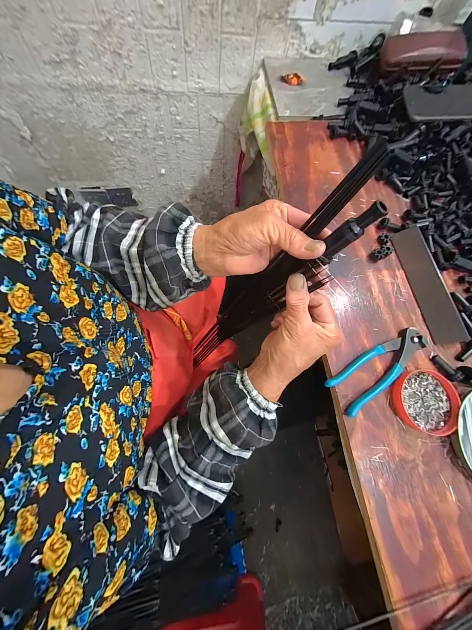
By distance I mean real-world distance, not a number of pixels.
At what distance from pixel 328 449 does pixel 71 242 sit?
1109 mm

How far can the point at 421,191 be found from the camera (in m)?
0.402

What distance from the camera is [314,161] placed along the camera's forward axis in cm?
42.2

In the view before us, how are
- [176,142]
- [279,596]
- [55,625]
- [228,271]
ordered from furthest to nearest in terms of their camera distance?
[279,596] → [176,142] → [228,271] → [55,625]

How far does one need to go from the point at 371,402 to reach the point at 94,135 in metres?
0.925

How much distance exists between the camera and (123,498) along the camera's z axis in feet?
0.680

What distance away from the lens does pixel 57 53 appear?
0.471 metres

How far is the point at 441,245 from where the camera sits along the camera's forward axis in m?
0.378

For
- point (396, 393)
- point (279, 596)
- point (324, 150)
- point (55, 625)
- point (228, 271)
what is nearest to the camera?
point (55, 625)

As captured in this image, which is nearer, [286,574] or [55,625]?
[55,625]

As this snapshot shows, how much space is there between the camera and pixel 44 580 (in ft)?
0.409

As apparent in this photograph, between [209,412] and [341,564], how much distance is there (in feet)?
3.580

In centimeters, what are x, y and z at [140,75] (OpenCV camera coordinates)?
(-22.7, -56.7, 52.5)

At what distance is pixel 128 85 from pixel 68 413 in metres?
0.747

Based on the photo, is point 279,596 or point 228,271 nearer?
point 228,271

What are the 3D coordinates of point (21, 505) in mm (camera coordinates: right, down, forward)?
(-124, 110, 128)

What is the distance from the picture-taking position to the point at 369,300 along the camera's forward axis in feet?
1.131

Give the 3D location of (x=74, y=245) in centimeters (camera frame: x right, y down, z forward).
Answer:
(-17.3, -7.4, 23.7)

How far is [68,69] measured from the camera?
1.628 feet

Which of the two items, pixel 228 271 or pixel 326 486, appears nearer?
pixel 228 271

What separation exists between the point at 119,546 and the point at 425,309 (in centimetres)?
46.7

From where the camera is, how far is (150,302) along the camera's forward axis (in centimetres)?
27.7

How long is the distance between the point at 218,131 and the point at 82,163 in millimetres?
440
